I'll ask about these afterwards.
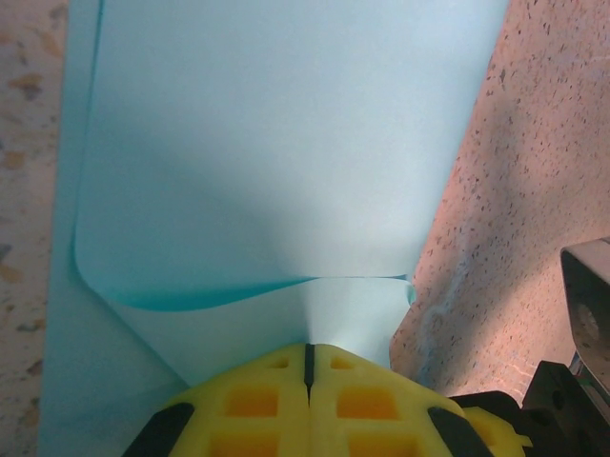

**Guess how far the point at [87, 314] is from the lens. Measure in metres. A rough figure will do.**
0.06 m

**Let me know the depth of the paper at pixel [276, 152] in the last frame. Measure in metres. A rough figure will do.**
0.07 m

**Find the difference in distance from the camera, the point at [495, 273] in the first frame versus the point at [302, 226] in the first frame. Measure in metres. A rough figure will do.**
0.09 m

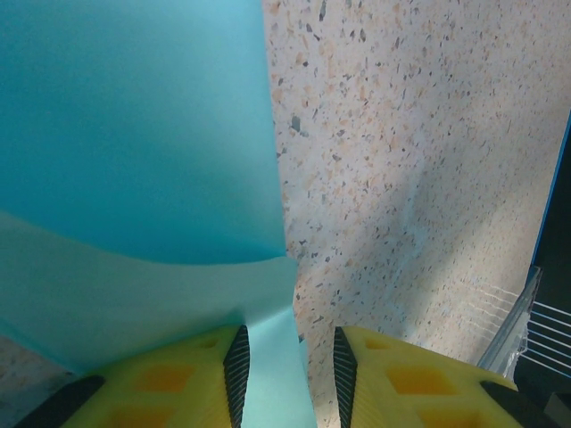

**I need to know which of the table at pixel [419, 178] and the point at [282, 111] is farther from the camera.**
the table at pixel [419, 178]

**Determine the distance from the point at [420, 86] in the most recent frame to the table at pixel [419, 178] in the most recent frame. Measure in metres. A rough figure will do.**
0.04 m

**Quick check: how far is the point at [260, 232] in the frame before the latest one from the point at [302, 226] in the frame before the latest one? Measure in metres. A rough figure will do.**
0.01 m

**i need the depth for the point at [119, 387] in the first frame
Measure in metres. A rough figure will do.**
0.06 m

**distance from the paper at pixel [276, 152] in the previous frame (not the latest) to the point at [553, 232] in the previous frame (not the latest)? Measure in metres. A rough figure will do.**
0.22 m

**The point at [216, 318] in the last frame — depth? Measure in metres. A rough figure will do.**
0.08 m

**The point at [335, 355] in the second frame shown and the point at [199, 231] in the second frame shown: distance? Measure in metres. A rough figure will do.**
0.05 m

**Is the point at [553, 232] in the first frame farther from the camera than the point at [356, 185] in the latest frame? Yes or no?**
yes

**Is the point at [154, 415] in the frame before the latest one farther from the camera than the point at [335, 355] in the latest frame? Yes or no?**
no

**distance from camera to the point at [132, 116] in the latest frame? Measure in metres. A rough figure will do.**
0.06 m

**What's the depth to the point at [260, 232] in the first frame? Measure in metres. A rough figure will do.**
0.07 m

